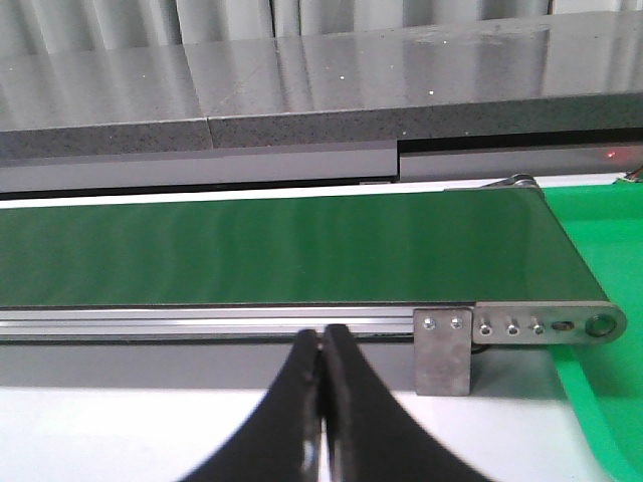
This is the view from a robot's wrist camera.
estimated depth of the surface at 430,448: 3 in.
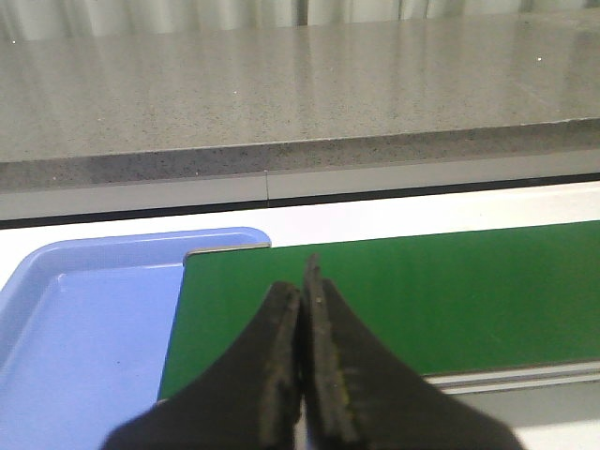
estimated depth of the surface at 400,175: 23 in.
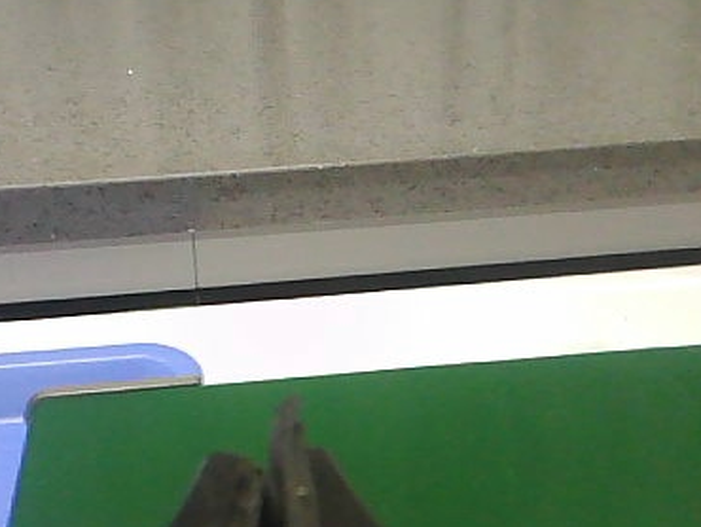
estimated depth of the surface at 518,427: 16 in.
